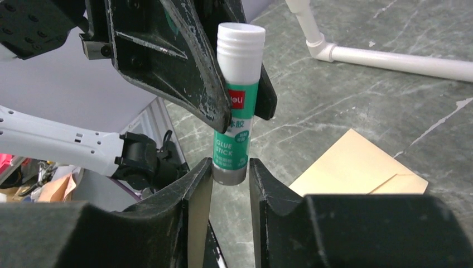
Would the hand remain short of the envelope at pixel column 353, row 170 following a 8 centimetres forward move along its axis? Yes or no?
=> yes
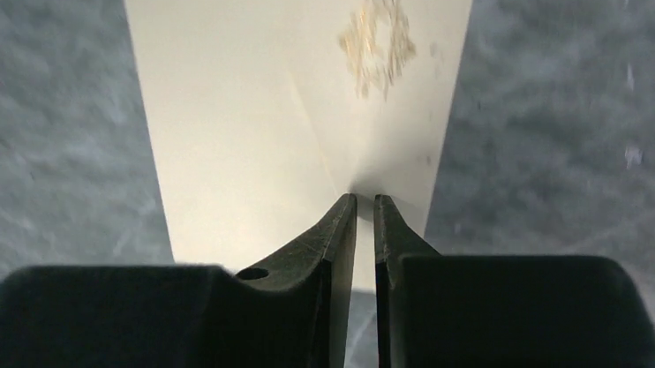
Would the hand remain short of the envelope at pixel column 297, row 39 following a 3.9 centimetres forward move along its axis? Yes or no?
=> no
